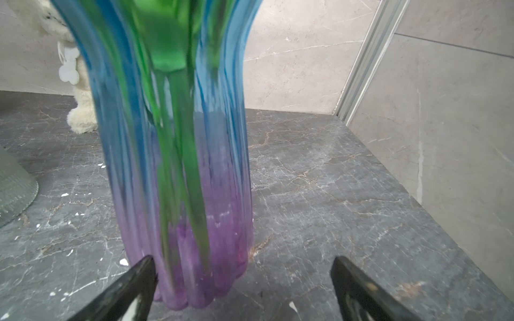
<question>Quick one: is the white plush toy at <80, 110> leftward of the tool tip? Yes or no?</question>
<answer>yes</answer>
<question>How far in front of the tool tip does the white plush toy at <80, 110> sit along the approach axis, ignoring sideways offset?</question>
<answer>~8.9 inches</answer>
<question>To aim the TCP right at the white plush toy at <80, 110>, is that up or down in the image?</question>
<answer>up</answer>
